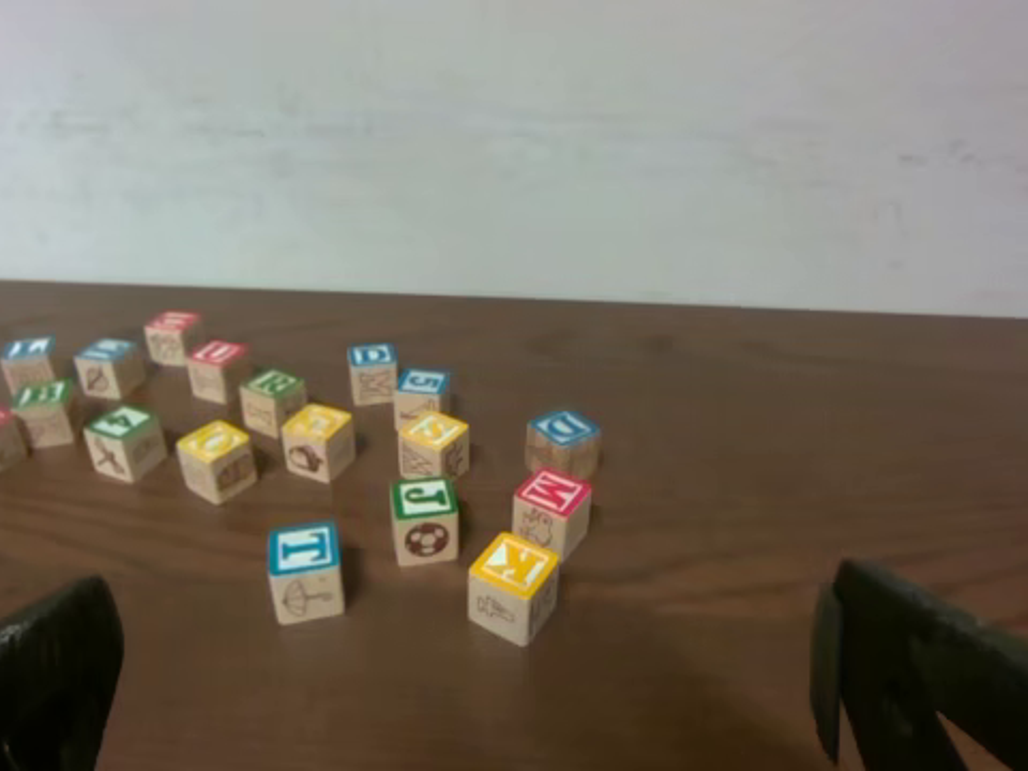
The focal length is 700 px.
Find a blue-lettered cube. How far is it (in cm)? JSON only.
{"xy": [564, 435], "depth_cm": 38.3}
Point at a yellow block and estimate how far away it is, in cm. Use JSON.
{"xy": [517, 564], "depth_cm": 29.9}
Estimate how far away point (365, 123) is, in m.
0.558
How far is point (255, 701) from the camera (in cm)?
27.5
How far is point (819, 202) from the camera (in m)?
0.548
